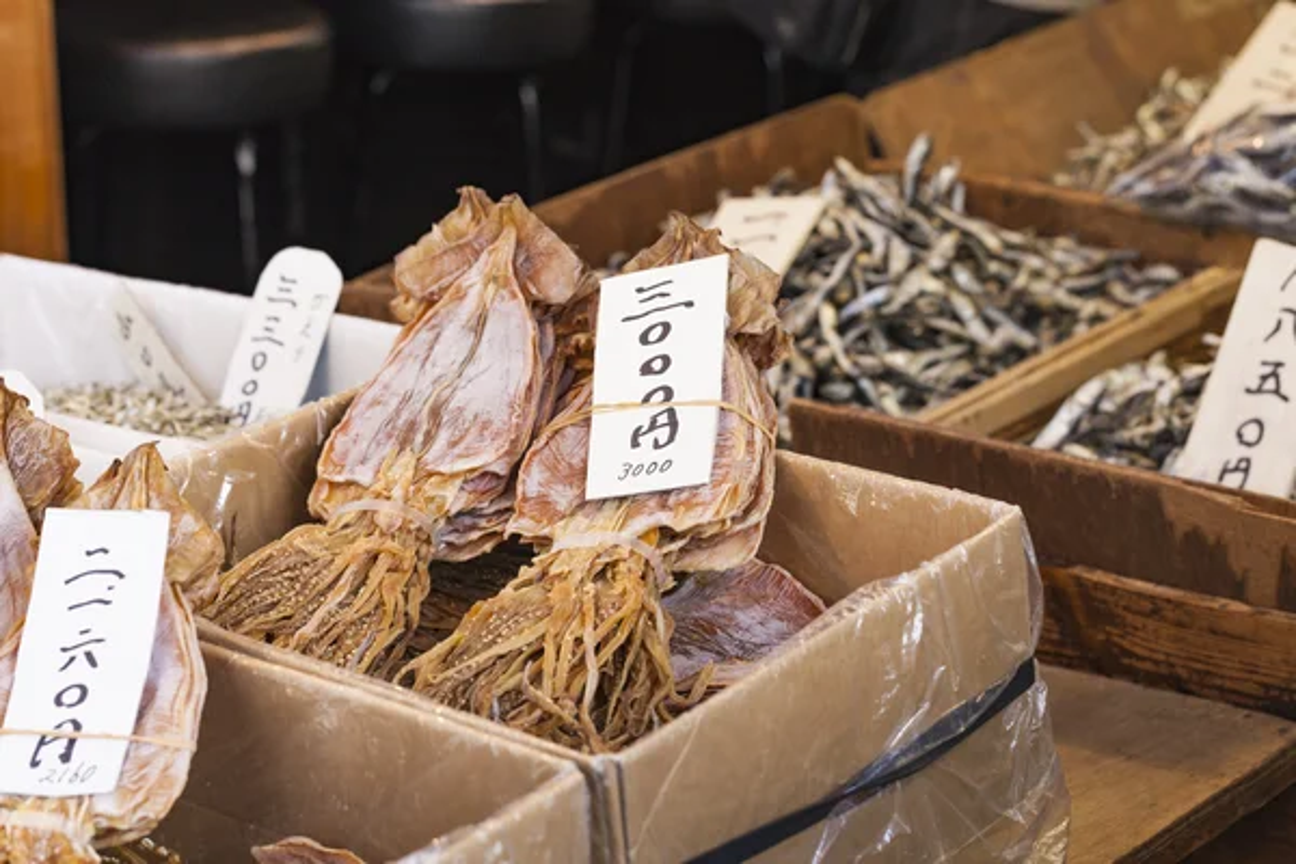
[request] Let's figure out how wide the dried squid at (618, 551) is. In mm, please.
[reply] 144 mm
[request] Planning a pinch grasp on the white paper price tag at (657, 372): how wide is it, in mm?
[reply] 72 mm
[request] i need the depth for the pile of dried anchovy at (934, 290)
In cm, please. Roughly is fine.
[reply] 263 cm
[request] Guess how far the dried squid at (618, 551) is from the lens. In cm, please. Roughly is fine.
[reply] 167 cm
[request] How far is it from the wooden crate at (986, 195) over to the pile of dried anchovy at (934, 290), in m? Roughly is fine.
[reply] 0.27 m
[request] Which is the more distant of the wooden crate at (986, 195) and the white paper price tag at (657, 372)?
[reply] the wooden crate
